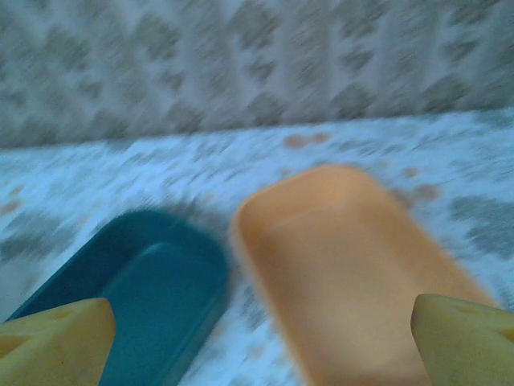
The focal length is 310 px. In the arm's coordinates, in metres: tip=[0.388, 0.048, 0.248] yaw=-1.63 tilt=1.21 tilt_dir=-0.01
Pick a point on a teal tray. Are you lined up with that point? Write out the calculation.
Teal tray: pixel (159, 269)
Going straight down, the gripper lands: below the picture
Gap right in the picture ≈ -0.153 m
Gap up in the picture ≈ 0.156 m
Picture right, in the arm's axes = (cos(yaw), sin(yaw)) = (cos(-1.63), sin(-1.63)) = (-0.059, -0.998)
Picture up, in the arm's axes = (-sin(yaw), cos(yaw)) = (0.998, -0.059)
Move = gap right * picture right + gap up * picture up = -0.153 * (-0.059, -0.998) + 0.156 * (0.998, -0.059) = (0.165, 0.143) m
Goal = tip + move = (0.388, 0.048) + (0.165, 0.143) = (0.553, 0.191) m
Length of the move = sqrt(0.165^2 + 0.143^2) = 0.218 m
Lined up (within 0.02 m)? 0.218 >= 0.02, so no
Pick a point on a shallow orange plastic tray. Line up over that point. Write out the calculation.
Shallow orange plastic tray: pixel (340, 261)
Going straight down, the gripper lands: below the picture
Gap right in the picture ≈ 0.058 m
Gap up in the picture ≈ 0.147 m
Picture right, in the arm's axes = (cos(yaw), sin(yaw)) = (cos(-1.63), sin(-1.63)) = (-0.059, -0.998)
Picture up, in the arm's axes = (-sin(yaw), cos(yaw)) = (0.998, -0.059)
Move = gap right * picture right + gap up * picture up = 0.058 * (-0.059, -0.998) + 0.147 * (0.998, -0.059) = (0.143, -0.067) m
Goal = tip + move = (0.388, 0.048) + (0.143, -0.067) = (0.531, -0.019) m
Length of the move = sqrt(0.143^2 + (-0.067)^2) = 0.158 m
Lined up to begin with (within 0.02 m)? 0.158 >= 0.02, so no
